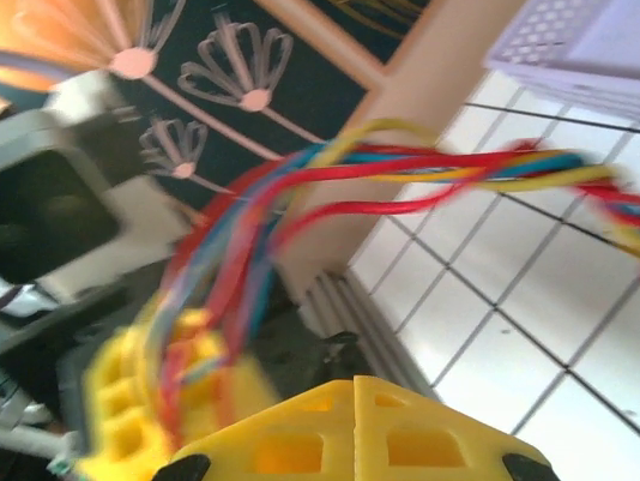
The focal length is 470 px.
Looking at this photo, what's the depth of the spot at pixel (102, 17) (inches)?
Maybe 24.6 in.

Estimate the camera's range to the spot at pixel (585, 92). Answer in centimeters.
About 39.9 cm.

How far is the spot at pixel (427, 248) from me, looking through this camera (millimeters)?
580 mm from the camera.

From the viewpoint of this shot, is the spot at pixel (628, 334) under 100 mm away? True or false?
false

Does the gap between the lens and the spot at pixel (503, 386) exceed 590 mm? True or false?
false

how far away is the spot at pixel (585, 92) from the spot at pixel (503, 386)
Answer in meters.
Approximately 0.263 m.

